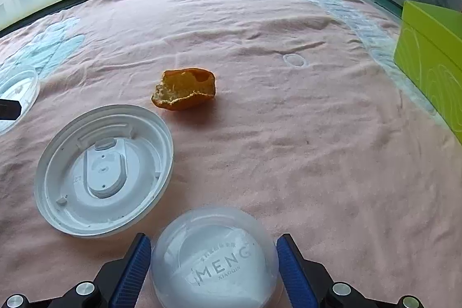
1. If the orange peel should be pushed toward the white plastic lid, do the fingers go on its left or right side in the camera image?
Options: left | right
right
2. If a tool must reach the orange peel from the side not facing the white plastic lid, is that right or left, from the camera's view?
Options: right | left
right
